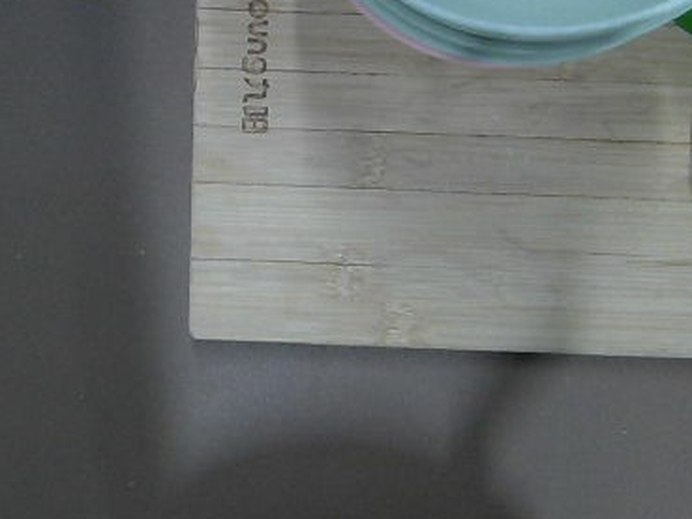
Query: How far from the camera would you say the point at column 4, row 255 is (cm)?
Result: The depth is 35.1 cm.
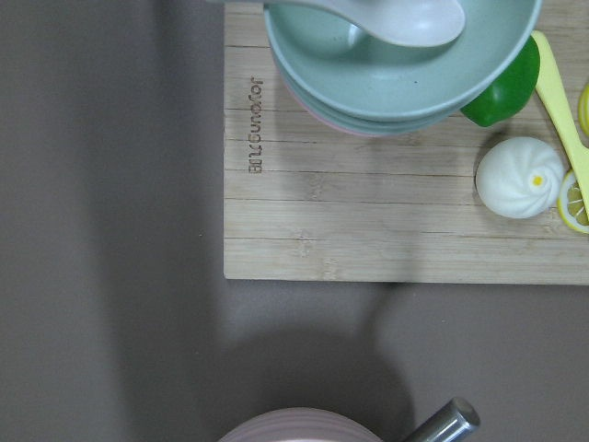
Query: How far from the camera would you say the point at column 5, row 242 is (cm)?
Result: The depth is 34.4 cm.
